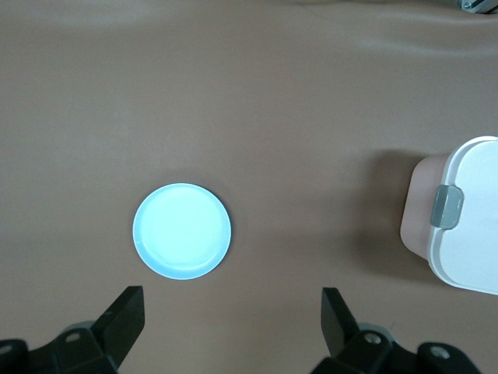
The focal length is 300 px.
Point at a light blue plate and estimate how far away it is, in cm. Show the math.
Position in the image: (180, 232)
Endpoints: (132, 231), (231, 231)
Size in the image = 231 - 132 = 99 px
True size ≈ 18.8 cm
Depth = focal length × true size / size in the image = 300 × 18.8 / 99 = 57.0 cm
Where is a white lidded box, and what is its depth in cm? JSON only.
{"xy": [467, 226], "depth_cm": 45.2}
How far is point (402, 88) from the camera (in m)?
0.59
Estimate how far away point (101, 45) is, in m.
0.56
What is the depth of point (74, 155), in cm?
57.5
